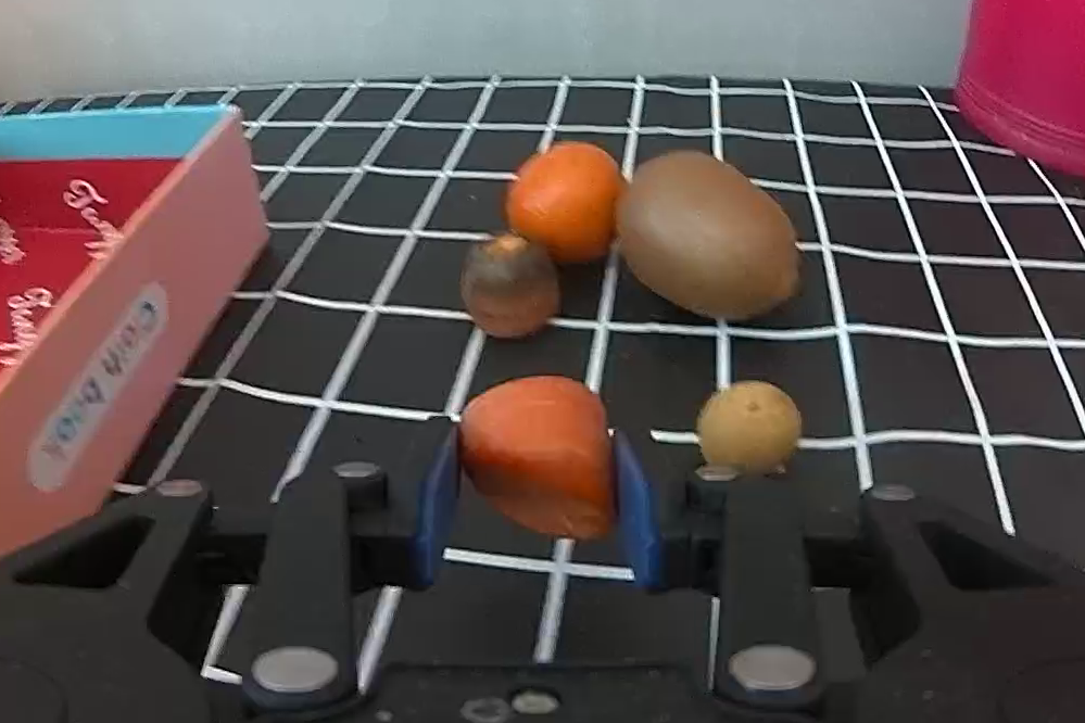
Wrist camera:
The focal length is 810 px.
Would the part of the box at x=45, y=269 be in the half of this photo touching the neighbouring image if the neighbour went on the left?
yes
Is this statement true or false: the small round fruit at x=751, y=427 is not to the right of the small brown fruit at x=509, y=284?
false
If a scanner read the photo column by column starting from the left, which would it reach first: the small round fruit at x=751, y=427 or the small brown fruit at x=509, y=284?
the small brown fruit
